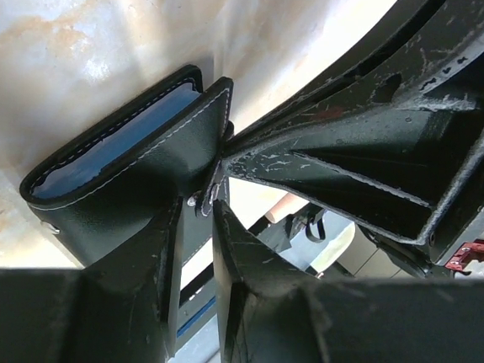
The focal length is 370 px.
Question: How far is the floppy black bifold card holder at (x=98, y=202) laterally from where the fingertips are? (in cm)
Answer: left: 3.0

